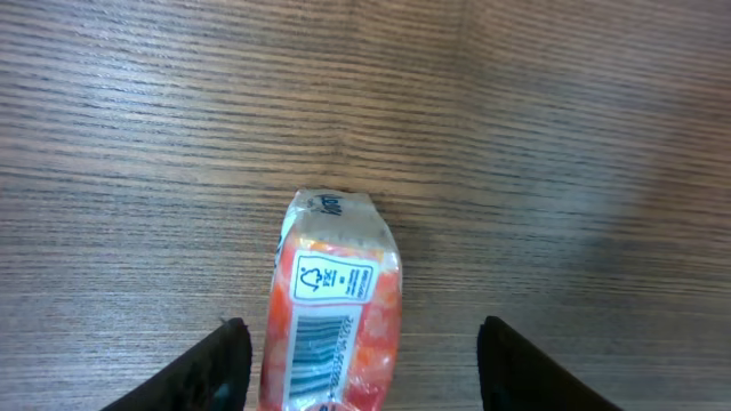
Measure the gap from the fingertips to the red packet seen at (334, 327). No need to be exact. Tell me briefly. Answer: The red packet seen at (334, 327) sits 1 centimeter from the gripper's fingertips.
